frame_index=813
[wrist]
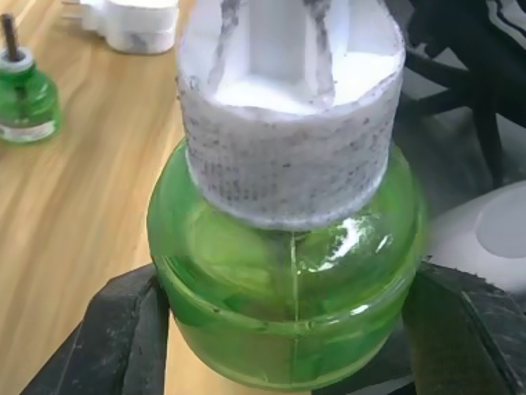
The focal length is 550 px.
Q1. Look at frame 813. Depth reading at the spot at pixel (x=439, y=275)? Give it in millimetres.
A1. 82mm

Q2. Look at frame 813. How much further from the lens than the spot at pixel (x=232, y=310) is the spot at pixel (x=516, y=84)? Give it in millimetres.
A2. 960mm

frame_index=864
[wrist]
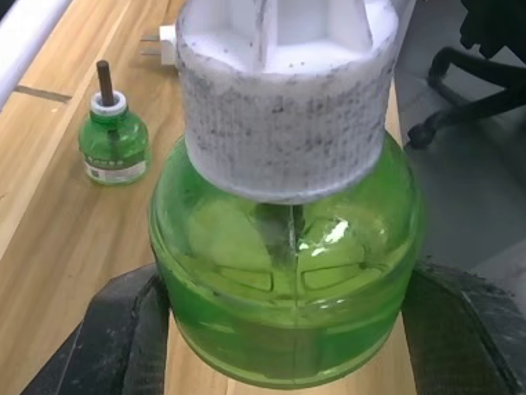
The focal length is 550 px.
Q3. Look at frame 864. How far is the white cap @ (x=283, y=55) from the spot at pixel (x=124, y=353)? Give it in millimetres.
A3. 40mm

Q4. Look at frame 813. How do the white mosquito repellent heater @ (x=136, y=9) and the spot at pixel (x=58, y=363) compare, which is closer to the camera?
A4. the spot at pixel (x=58, y=363)

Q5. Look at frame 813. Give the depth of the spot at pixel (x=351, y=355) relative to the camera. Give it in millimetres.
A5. 84mm

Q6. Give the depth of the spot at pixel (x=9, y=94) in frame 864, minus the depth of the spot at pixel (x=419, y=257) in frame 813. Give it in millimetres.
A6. 332mm

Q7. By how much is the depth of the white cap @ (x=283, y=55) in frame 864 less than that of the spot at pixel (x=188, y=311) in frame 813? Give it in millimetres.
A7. 25mm

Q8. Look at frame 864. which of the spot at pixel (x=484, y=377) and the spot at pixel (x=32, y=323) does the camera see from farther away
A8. the spot at pixel (x=32, y=323)

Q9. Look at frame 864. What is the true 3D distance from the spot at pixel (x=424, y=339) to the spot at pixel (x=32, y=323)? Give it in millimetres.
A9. 237mm

